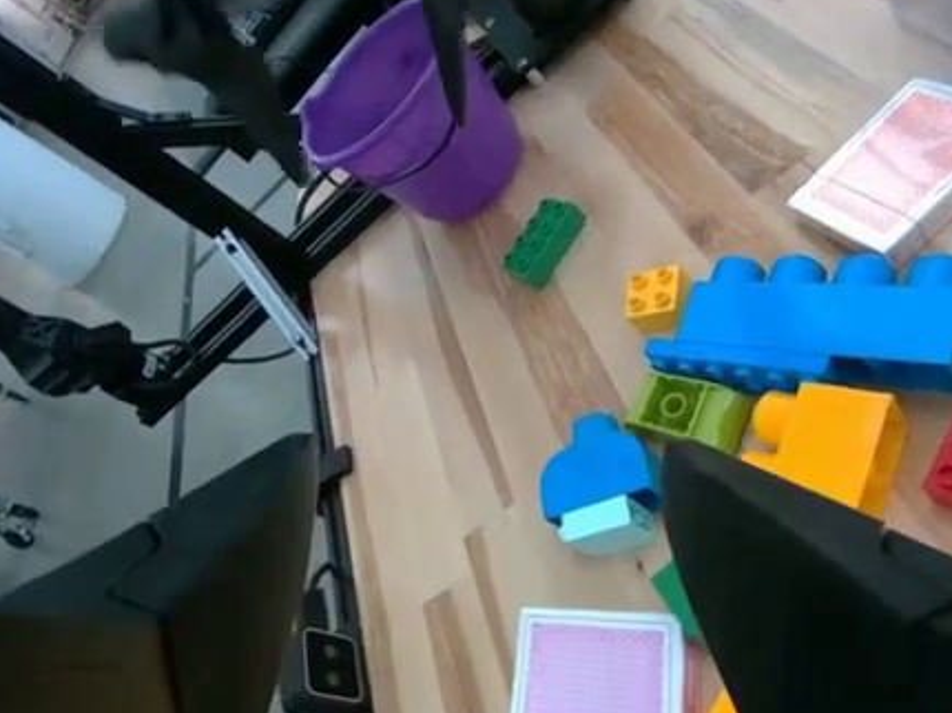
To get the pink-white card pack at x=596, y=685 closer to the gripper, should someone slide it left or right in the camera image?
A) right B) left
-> B
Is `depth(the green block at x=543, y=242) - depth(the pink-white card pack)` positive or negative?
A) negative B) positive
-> B
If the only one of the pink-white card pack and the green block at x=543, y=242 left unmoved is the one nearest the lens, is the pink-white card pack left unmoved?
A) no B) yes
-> B
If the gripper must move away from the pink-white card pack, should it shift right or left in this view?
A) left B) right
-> A
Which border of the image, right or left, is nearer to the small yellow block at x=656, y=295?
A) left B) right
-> B
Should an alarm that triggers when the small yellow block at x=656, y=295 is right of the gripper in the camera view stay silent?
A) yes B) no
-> B
